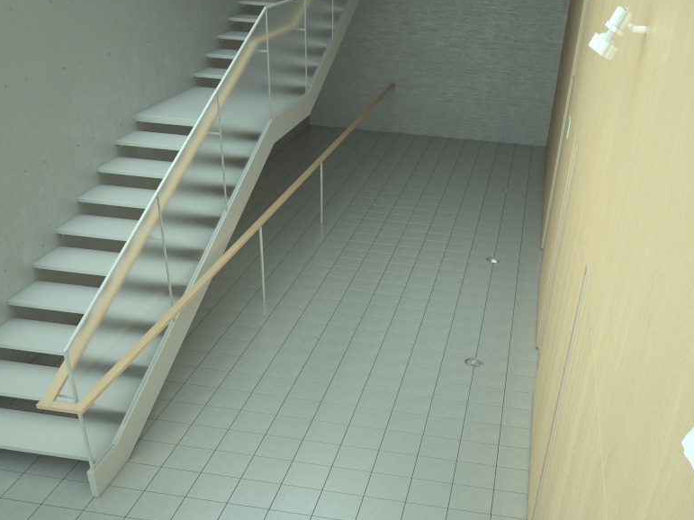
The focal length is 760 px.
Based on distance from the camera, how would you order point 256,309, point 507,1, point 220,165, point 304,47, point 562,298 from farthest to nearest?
point 507,1 → point 304,47 → point 256,309 → point 220,165 → point 562,298

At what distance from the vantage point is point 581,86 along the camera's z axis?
749 cm

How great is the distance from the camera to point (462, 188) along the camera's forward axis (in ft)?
43.7

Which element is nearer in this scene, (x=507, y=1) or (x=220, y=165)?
(x=220, y=165)

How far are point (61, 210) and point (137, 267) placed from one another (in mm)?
2276

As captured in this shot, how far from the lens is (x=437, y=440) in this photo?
631cm

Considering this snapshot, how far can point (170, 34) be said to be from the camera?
1046cm

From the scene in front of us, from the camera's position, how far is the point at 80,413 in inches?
198

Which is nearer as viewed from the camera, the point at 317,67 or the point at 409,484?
the point at 409,484

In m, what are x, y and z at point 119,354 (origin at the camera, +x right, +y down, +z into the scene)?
(-1.69, 0.68, 5.85)

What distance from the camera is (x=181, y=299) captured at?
22.1 feet

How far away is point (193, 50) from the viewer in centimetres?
1116

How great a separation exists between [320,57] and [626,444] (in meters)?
9.61

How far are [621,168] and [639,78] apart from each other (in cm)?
34

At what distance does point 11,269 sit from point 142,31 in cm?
358

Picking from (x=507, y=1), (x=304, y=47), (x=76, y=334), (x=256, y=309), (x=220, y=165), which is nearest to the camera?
(x=76, y=334)

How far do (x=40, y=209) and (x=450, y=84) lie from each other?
1016cm

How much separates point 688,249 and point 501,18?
14.5 meters

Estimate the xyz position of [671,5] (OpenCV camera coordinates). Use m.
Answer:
(1.11, -0.82, 2.98)

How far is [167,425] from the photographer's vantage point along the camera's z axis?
645 centimetres

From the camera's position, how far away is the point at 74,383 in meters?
5.21

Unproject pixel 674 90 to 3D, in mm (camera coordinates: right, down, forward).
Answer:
(1000, -492, 2581)

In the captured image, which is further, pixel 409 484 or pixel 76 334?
pixel 409 484
